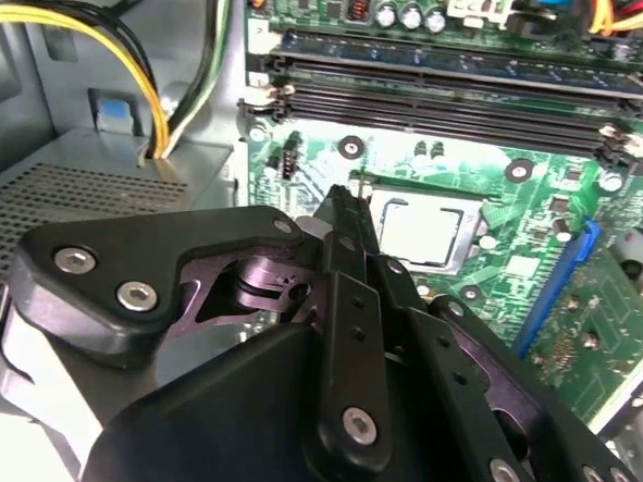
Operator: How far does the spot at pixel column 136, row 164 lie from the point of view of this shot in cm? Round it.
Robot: about 20cm
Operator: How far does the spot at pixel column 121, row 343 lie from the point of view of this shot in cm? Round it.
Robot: about 7cm
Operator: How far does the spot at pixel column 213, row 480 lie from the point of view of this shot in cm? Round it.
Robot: about 5cm
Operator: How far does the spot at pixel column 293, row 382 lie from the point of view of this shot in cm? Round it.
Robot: about 7cm
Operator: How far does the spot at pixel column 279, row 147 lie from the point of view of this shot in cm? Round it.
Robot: about 20cm
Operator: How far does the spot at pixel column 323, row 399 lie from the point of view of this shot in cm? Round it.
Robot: about 6cm
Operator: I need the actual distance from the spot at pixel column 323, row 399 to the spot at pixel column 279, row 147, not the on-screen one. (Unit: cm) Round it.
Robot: about 16cm
